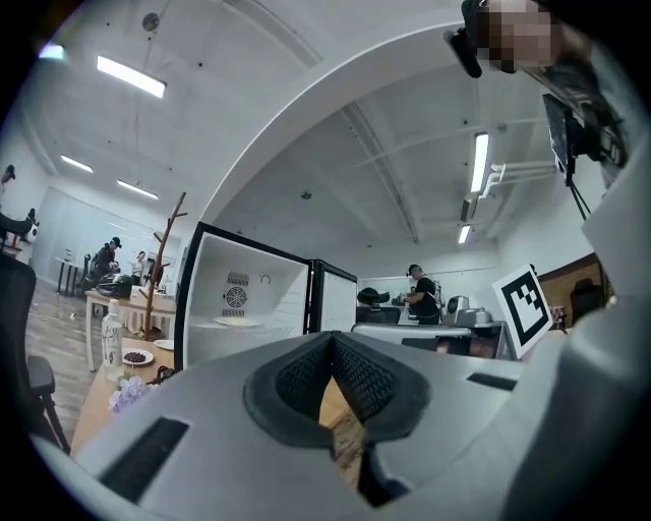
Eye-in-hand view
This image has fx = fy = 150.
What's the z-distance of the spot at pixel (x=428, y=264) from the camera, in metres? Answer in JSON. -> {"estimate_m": 5.025}
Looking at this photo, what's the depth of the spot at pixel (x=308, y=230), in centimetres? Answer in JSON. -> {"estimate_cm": 469.4}
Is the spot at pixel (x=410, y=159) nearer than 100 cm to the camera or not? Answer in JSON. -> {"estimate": false}
